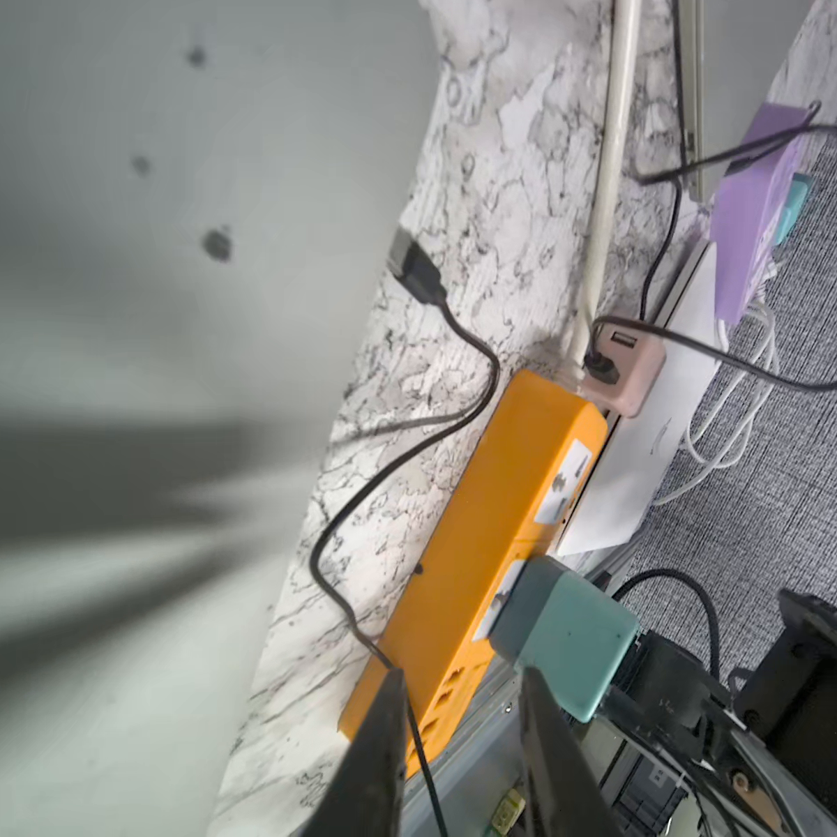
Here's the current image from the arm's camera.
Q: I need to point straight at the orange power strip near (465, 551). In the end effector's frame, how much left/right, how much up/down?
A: 0.5 centimeters right and 2.9 centimeters down.
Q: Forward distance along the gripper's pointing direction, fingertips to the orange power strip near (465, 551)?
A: Approximately 7.3 centimeters.
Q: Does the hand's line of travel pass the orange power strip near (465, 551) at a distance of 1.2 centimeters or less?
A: No.
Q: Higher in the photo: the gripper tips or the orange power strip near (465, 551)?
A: The orange power strip near (465, 551).
